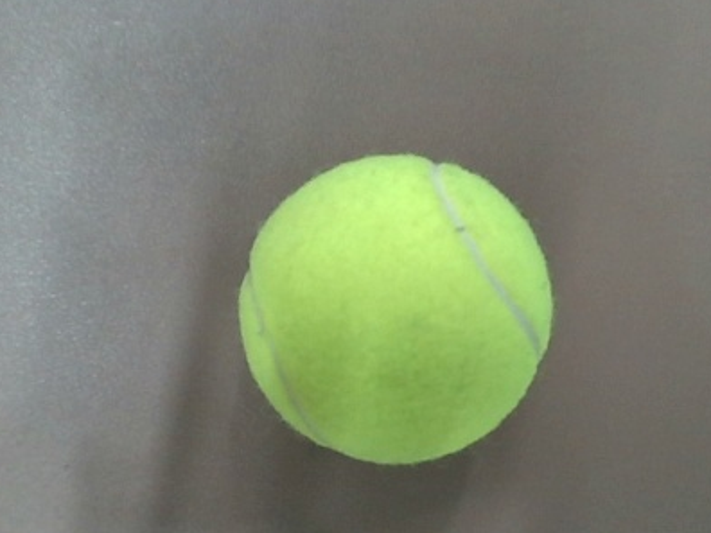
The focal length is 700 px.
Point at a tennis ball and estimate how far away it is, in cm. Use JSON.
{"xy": [397, 288], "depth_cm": 11.9}
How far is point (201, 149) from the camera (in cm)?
15.6
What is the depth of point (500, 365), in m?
0.127
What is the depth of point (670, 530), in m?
0.194
